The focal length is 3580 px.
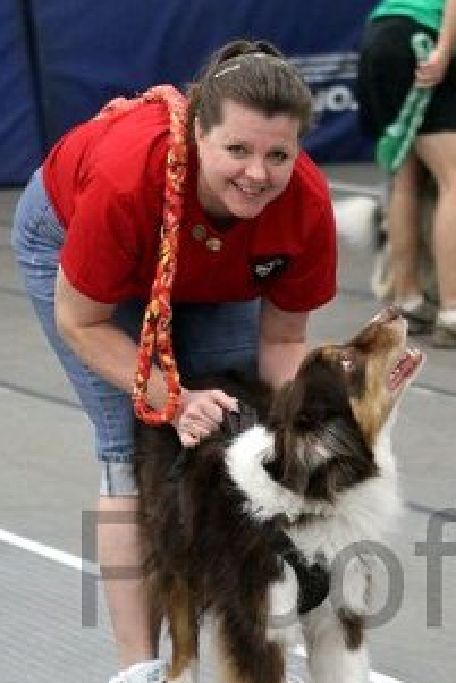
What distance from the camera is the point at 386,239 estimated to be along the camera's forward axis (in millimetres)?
12521

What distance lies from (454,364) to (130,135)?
5.53 meters

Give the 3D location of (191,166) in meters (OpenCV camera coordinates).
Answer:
(-0.06, -0.27, 5.58)

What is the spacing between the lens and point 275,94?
5.38 meters

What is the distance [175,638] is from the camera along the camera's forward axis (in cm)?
606

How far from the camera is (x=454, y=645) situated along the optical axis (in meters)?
7.04

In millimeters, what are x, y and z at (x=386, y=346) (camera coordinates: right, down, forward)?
(238, 7, 5359)

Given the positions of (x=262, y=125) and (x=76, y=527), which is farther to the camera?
(x=76, y=527)

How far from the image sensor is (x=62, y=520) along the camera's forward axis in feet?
27.8

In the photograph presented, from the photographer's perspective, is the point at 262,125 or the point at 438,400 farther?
the point at 438,400

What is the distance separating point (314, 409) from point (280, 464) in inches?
5.4

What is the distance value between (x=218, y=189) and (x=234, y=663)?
76cm

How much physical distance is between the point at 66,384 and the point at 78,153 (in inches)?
192

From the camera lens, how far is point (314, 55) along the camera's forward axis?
58.1ft

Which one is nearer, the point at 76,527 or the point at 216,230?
the point at 216,230

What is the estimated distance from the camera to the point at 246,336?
19.9 ft

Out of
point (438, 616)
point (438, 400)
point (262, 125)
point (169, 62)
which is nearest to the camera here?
point (262, 125)

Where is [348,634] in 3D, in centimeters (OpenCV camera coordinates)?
(19, 47, 572)

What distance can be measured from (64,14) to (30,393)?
21.9 feet

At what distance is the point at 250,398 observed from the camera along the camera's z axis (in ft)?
19.2

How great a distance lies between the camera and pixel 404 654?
700 cm

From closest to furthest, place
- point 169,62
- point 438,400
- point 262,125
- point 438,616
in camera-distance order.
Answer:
point 262,125 < point 438,616 < point 438,400 < point 169,62

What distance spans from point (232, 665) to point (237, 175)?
2.61 ft
